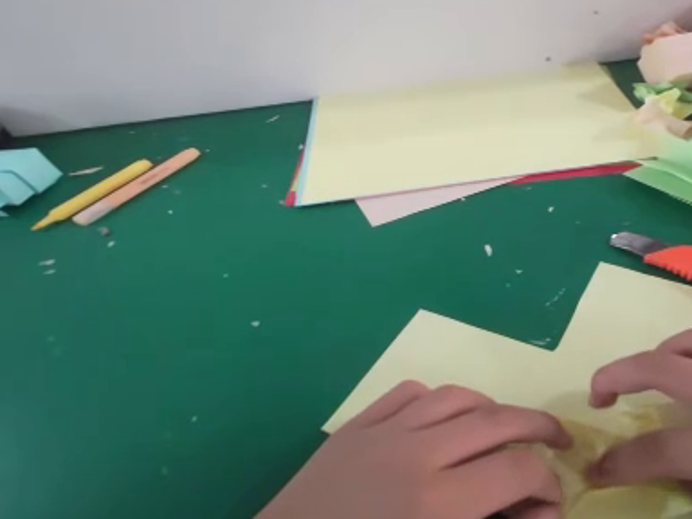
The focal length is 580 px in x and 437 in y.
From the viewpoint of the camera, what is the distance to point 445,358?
0.338m

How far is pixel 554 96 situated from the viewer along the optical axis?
19.81 inches

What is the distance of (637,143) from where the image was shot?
419 millimetres

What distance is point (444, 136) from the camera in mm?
494

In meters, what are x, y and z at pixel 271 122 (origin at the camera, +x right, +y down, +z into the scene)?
(-0.074, -0.180, 0.583)

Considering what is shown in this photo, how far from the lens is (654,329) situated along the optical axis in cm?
31.0

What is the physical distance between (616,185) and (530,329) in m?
0.163

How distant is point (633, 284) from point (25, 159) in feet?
1.702

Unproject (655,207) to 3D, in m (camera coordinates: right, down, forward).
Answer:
(0.214, -0.044, 0.368)

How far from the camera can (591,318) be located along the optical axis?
0.326 metres

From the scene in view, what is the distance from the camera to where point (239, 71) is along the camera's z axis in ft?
1.928

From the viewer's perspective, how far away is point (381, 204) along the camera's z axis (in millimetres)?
448

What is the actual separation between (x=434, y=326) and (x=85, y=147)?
17.87 inches

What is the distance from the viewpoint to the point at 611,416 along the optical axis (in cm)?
28.3

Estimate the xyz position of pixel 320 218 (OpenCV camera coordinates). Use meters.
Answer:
(-0.018, -0.043, 0.458)

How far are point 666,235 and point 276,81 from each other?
0.431 m
